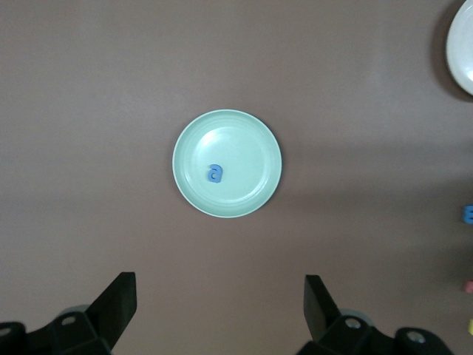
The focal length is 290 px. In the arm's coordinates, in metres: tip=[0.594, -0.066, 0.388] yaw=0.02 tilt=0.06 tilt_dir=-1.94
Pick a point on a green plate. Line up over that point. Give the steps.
Green plate: at (227, 164)
Going straight down, the gripper lands at: (238, 183)
Gap right in the image ≈ -0.020 m
Gap up in the image ≈ 0.037 m
Image right, in the arm's axes = (cos(yaw), sin(yaw)) = (cos(0.02), sin(0.02)) = (1.000, 0.020)
Image up, in the arm's axes = (-sin(yaw), cos(yaw)) = (-0.020, 1.000)
Move = gap right · image right + gap up · image up = -0.020 · (1.000, 0.020) + 0.037 · (-0.020, 1.000) = (-0.021, 0.037) m
Goal = tip + move = (0.594, -0.066) + (-0.021, 0.037) = (0.573, -0.029) m
Distance to move = √((-0.021)² + 0.037²) = 0.043 m
Lined up already (within 0.02 m)? 0.043 ≥ 0.02, so no
